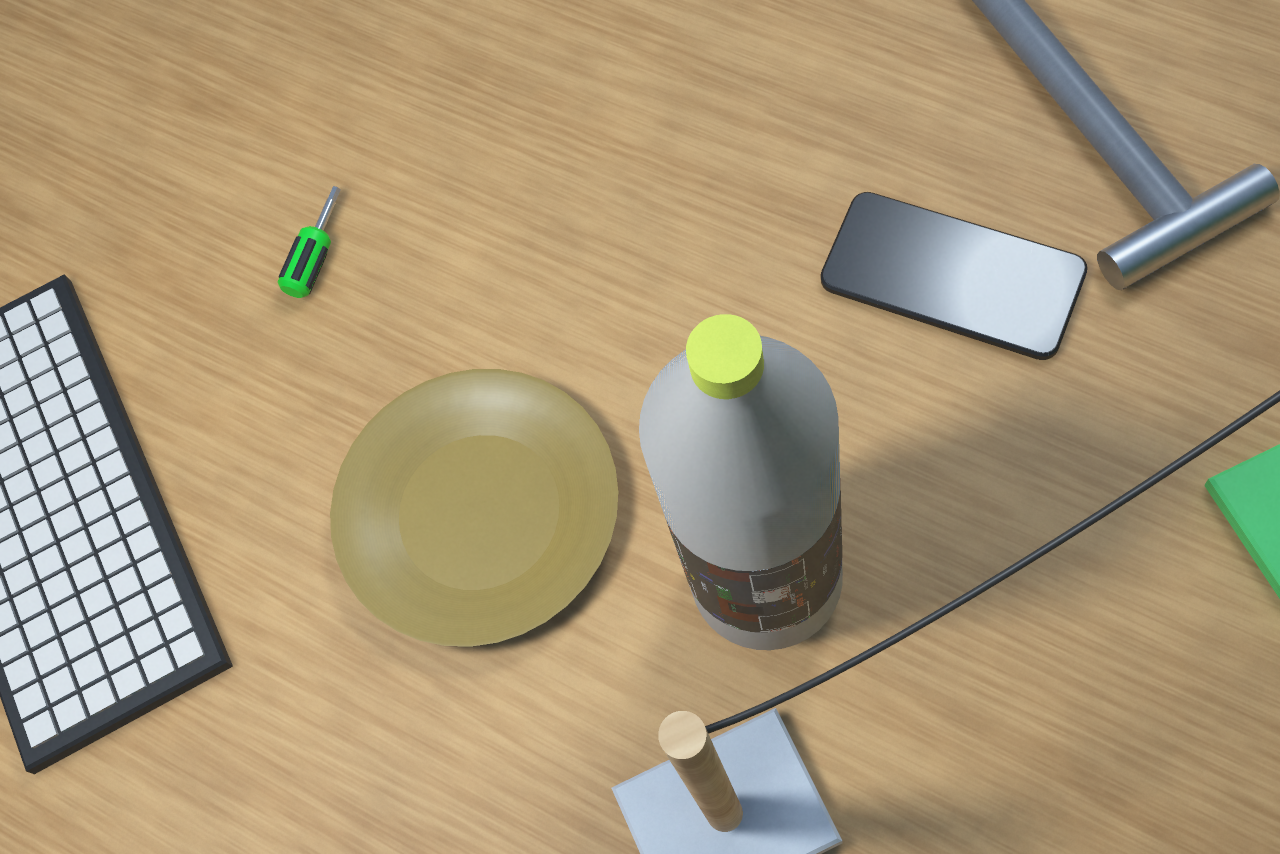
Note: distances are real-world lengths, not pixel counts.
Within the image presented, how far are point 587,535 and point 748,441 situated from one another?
0.28 meters

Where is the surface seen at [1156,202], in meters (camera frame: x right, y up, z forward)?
(0.311, 0.135, 0.923)

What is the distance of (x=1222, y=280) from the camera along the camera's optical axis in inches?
36.29

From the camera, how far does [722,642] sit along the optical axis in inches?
34.55

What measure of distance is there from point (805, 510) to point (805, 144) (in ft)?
1.27

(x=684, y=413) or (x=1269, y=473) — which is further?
(x=1269, y=473)

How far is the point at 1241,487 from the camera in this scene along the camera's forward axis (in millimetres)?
857

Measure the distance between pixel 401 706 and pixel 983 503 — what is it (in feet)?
1.17

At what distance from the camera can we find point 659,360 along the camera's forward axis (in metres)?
0.95

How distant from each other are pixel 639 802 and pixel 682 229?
14.31 inches

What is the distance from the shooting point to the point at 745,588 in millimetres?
758

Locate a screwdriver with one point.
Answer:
(307, 254)

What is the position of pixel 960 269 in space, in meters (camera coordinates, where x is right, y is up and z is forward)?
(0.196, 0.096, 0.938)

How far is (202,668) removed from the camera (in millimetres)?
898

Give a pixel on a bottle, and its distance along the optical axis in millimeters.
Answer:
(749, 481), 646 millimeters

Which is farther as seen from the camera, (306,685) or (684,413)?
(306,685)

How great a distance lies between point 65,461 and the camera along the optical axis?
958mm

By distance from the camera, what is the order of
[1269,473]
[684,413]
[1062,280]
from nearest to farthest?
[684,413]
[1269,473]
[1062,280]

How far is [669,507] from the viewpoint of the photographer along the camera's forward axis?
692mm
